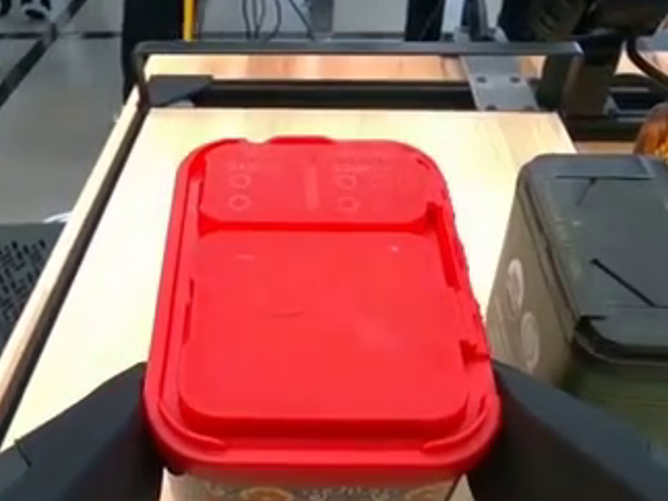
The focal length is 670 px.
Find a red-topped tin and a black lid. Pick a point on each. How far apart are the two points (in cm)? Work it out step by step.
Red-topped tin: pixel (321, 398), depth ≈ 8.6 cm
Black lid: pixel (660, 301), depth ≈ 10.8 cm
Offset in the image plane ≈ 5.8 cm
Depth offset = 10.8 − 8.6 = 2.2 cm
Distance = √(offset in the image plane² + depth offset²) = √(5.8² + 2.2²) = 6.2 cm
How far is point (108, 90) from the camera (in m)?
2.293
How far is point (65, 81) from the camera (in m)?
2.362
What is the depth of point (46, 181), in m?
1.883
